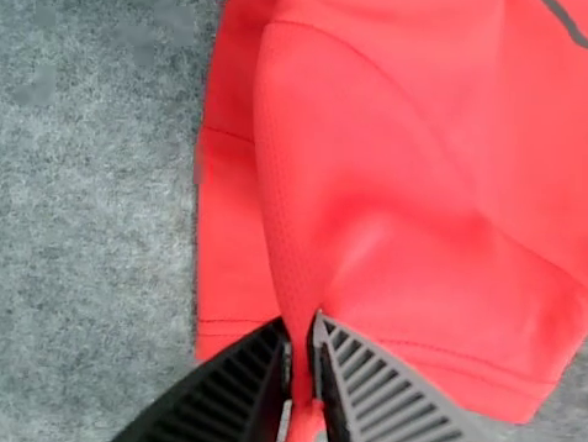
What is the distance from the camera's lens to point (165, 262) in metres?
0.229

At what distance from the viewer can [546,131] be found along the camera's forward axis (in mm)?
203

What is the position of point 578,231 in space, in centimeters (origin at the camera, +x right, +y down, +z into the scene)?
(10.6, 0.4, 20.5)

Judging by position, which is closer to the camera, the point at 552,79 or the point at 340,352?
the point at 340,352

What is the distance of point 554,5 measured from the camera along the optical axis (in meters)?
0.197

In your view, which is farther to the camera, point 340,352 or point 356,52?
point 356,52

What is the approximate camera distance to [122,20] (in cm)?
21.7

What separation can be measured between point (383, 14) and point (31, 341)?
0.186 metres

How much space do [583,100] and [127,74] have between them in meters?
0.170

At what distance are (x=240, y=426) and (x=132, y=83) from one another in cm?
16.1

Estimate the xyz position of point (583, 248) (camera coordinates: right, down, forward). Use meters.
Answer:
(0.108, 0.010, 0.205)

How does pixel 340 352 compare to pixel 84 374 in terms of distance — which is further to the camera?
pixel 84 374

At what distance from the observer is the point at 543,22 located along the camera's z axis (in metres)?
0.198

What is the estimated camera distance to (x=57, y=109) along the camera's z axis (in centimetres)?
22.1

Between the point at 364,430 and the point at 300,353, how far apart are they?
0.043m

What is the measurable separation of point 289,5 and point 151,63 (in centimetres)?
6.8

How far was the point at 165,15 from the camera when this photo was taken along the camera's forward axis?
21.7cm

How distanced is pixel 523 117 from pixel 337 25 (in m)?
0.077

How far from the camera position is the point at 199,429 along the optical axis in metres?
0.093

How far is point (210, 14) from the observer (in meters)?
0.216

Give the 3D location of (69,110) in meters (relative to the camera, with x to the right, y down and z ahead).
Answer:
(-0.086, -0.042, 0.221)
